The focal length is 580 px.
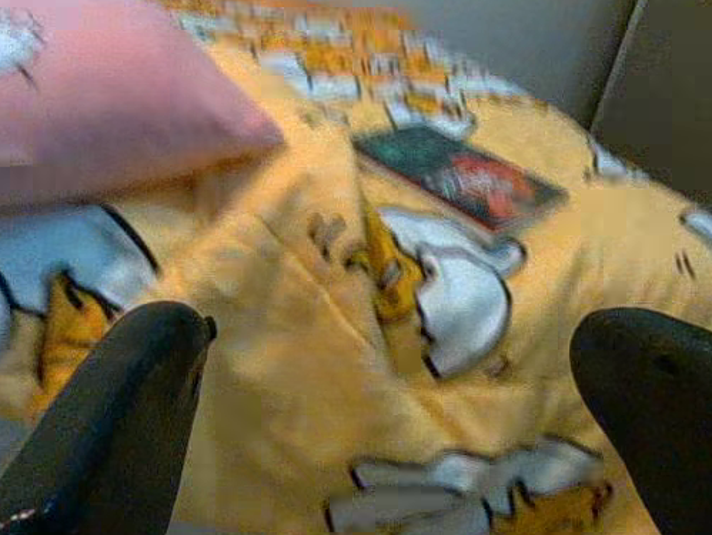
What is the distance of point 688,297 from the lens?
1.735 feet

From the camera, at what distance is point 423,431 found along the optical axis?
0.442 meters

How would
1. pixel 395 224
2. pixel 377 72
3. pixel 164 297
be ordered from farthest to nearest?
pixel 377 72 → pixel 395 224 → pixel 164 297

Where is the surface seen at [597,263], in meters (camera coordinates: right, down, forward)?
(0.212, -0.003, 0.514)

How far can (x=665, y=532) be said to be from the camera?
8.2 centimetres

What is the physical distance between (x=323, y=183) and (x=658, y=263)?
1.068 feet

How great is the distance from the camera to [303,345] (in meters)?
0.420

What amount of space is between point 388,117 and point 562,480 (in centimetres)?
45.4

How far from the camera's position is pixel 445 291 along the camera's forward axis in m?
0.463

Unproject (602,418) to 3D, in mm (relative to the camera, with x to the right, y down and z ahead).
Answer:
(41, 25, 96)

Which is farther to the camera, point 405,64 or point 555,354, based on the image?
point 405,64

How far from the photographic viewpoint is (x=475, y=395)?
0.471m

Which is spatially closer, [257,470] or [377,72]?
[257,470]

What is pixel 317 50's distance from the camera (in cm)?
105.8

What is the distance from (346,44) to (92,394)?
115.5cm

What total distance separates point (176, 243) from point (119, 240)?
4.0cm

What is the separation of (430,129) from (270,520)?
1.501 feet

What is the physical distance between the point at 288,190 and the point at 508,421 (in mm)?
260

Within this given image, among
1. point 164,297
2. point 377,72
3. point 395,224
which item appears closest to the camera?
point 164,297

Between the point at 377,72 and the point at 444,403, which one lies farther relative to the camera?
the point at 377,72

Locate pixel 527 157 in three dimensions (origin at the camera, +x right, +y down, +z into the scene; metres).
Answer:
(0.196, -0.126, 0.669)

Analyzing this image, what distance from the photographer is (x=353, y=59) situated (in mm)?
1030

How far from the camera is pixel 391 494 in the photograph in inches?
17.98
